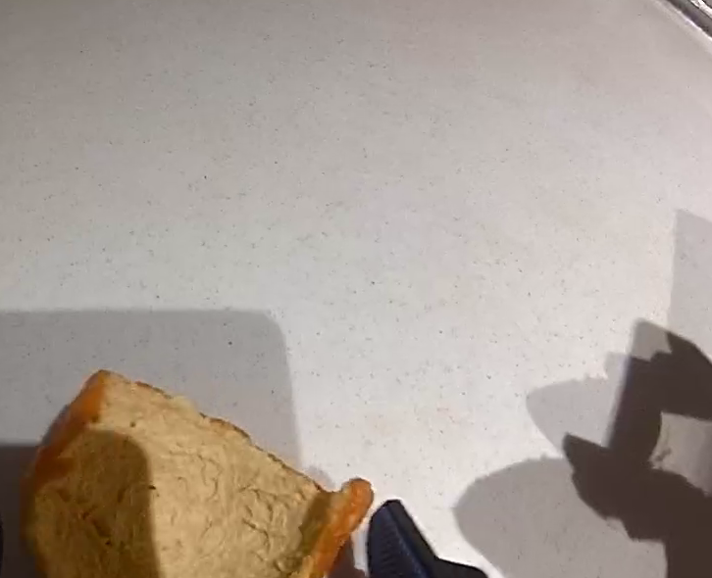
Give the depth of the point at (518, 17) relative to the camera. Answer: Roughly 0.301 metres from the viewpoint.
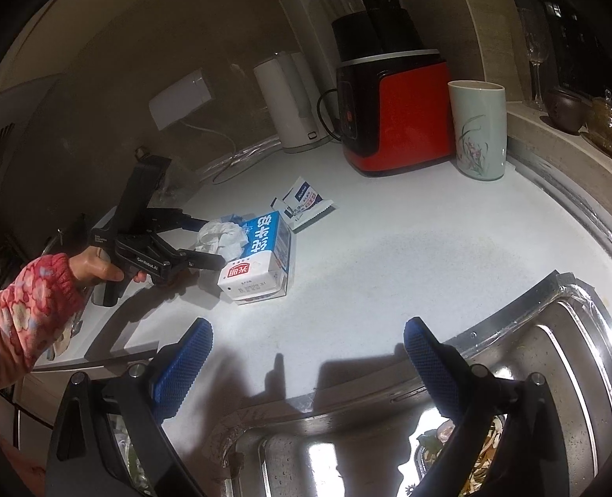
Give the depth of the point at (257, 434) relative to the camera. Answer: Roughly 0.153 metres from the viewpoint.
